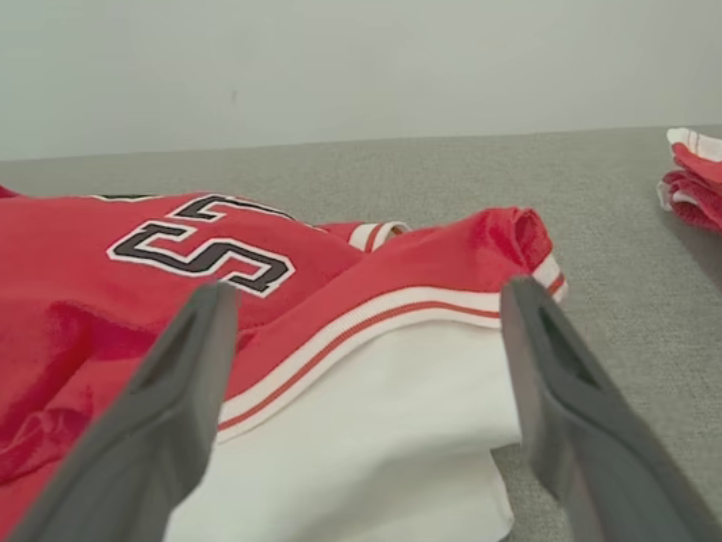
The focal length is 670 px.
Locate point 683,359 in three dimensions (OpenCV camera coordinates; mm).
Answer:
(129, 35, 257)

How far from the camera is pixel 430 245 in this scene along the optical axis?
0.811 feet

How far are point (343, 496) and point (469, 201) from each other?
228mm

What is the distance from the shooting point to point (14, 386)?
0.234 metres

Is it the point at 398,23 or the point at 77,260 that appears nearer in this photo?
the point at 77,260

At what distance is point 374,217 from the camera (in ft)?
1.210

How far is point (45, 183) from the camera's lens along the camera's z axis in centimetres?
45.0

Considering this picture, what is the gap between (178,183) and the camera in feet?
1.431

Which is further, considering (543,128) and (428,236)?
(543,128)

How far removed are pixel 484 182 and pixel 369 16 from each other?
281 mm

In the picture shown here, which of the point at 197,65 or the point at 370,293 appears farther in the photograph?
the point at 197,65

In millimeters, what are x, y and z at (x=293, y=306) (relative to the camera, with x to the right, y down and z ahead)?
(-26, 13, 256)

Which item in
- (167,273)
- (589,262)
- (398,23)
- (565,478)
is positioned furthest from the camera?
(398,23)

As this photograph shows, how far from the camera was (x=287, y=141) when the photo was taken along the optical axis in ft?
2.196

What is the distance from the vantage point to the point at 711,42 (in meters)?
0.608

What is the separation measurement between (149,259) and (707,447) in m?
0.217

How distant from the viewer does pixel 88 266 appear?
0.855 ft

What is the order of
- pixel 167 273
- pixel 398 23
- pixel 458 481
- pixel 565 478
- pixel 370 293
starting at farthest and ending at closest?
pixel 398 23 > pixel 167 273 > pixel 370 293 > pixel 458 481 > pixel 565 478

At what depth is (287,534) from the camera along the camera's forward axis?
0.185 metres

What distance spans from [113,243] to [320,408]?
0.116 metres

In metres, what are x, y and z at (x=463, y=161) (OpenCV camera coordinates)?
(0.069, -0.074, 0.439)

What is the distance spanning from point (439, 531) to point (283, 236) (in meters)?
0.131

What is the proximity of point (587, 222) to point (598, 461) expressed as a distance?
293 millimetres
